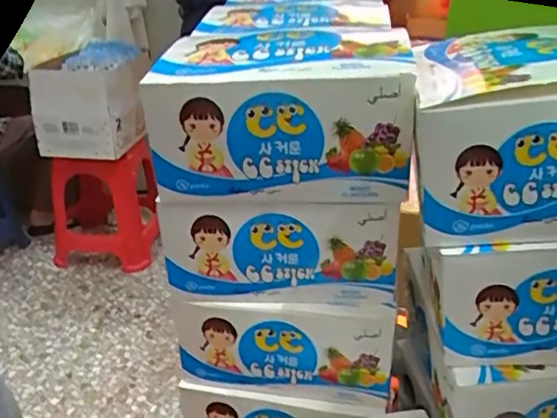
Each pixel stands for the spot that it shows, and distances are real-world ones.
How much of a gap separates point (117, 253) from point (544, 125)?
6.294ft

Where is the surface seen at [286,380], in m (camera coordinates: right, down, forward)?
(0.005, 0.112, 0.364)

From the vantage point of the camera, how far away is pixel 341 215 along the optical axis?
313 millimetres

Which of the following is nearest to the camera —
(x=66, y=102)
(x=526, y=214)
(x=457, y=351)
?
(x=526, y=214)

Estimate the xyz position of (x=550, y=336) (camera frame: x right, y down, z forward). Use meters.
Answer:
(0.137, 0.064, 0.279)

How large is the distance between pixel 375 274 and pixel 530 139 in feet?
0.40

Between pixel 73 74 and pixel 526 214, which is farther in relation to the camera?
pixel 73 74

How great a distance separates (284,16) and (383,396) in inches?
11.37

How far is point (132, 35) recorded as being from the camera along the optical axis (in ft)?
7.64

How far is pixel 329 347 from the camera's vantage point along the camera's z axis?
34.4 centimetres

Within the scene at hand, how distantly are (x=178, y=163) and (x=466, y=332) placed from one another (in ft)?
0.58

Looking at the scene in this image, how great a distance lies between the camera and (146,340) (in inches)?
65.38

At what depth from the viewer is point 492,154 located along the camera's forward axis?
9.81 inches

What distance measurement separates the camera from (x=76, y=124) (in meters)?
1.77

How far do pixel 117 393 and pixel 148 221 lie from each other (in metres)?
0.81

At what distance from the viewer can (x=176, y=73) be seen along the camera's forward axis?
29.7 centimetres

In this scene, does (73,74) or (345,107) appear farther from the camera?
(73,74)

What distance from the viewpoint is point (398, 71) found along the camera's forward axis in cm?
28.3

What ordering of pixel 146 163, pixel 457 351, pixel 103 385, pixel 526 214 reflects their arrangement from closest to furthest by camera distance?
pixel 526 214
pixel 457 351
pixel 103 385
pixel 146 163

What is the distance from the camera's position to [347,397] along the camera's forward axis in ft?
1.19

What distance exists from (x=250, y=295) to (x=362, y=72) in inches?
5.96

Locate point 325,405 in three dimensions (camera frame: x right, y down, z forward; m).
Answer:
(0.032, 0.130, 0.368)

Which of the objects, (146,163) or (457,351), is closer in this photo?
(457,351)
